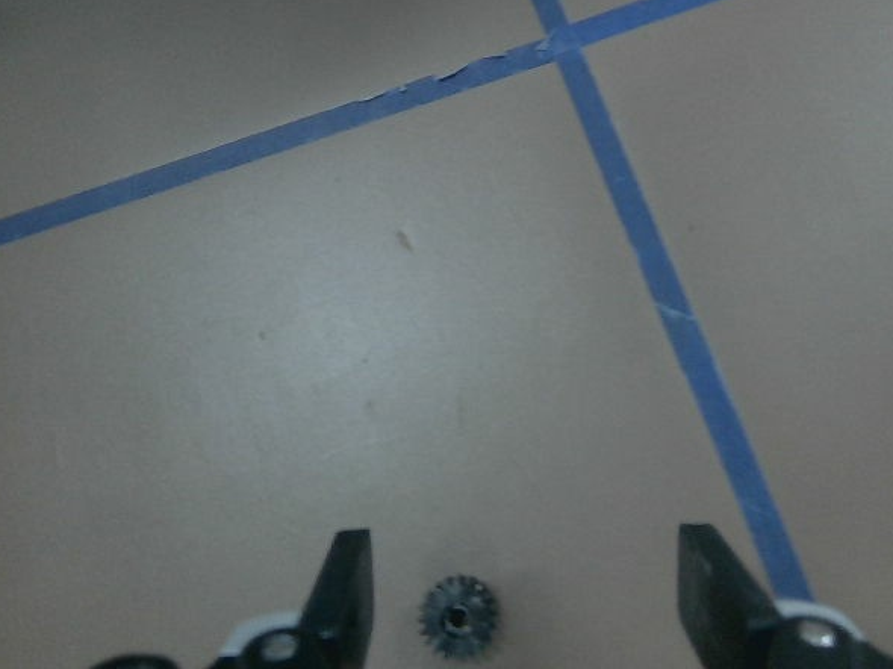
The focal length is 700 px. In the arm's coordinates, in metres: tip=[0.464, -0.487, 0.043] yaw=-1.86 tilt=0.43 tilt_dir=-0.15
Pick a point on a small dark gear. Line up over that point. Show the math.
Small dark gear: pixel (459, 612)
Where the gripper would land: (523, 553)
Error right in the image ~ -0.019 m
Error up in the image ~ -0.015 m
Image right, in the arm's axes = (cos(yaw), sin(yaw)) = (cos(-1.86), sin(-1.86)) = (-0.285, -0.958)
Image up, in the arm's axes = (-sin(yaw), cos(yaw)) = (0.958, -0.285)
Move = error right * image right + error up * image up = -0.019 * (-0.285, -0.958) + (-0.015) * (0.958, -0.285) = (-0.009, 0.022) m
Target = tip + move = (0.464, -0.487) + (-0.009, 0.022) = (0.455, -0.465) m
Length of the move = sqrt((-0.009)**2 + 0.022**2) = 0.024 m
Lined up before moving (within 0.02 m)? 0.024 >= 0.02, so no
